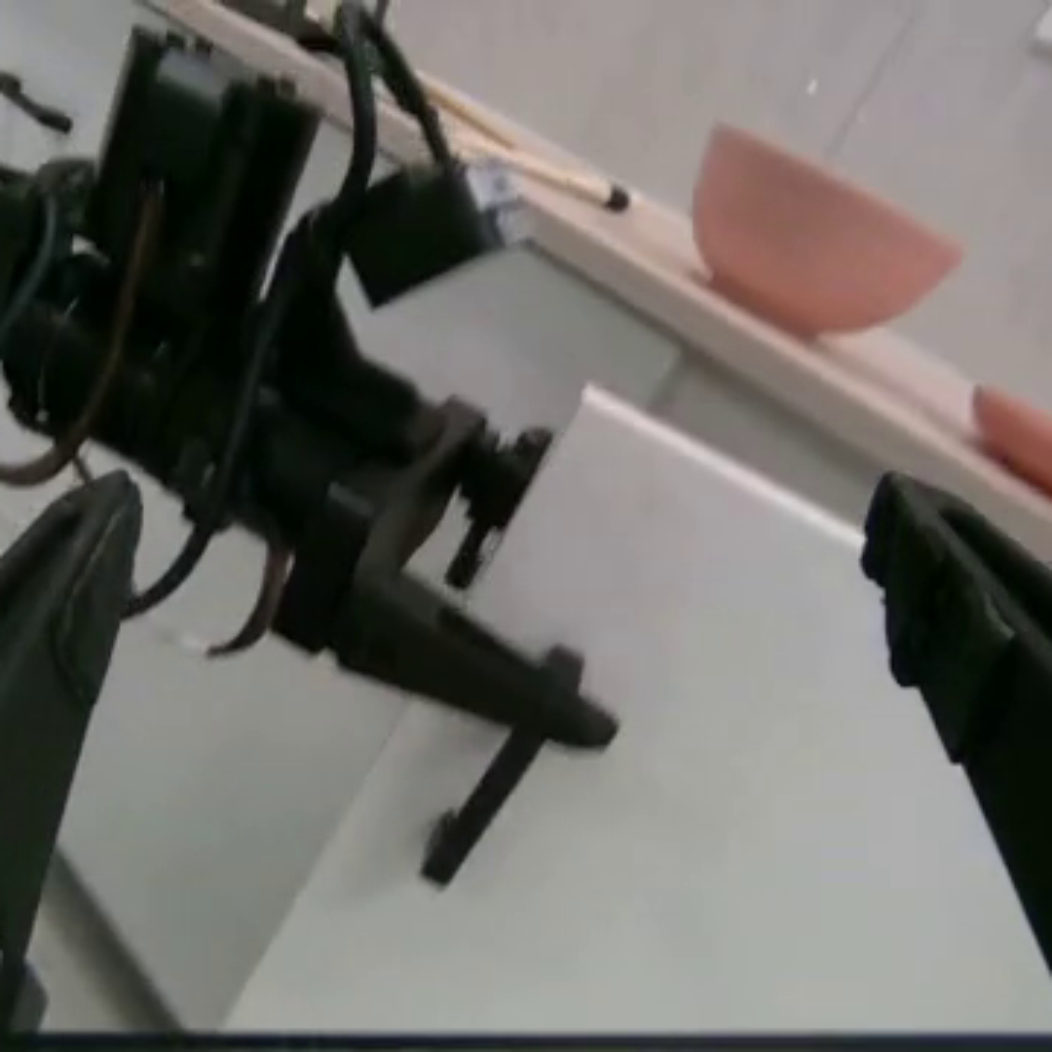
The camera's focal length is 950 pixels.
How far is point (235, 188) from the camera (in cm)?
25.1
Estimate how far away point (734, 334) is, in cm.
42.4
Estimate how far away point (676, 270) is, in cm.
48.5
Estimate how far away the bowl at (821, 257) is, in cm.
48.7
